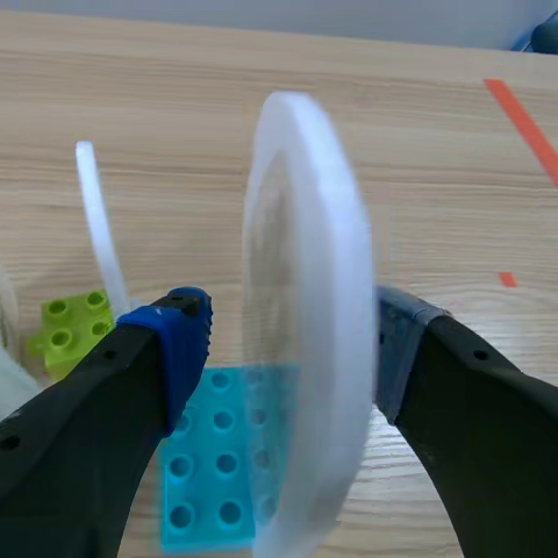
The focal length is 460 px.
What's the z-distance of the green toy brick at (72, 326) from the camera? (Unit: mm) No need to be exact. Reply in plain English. 178 mm.
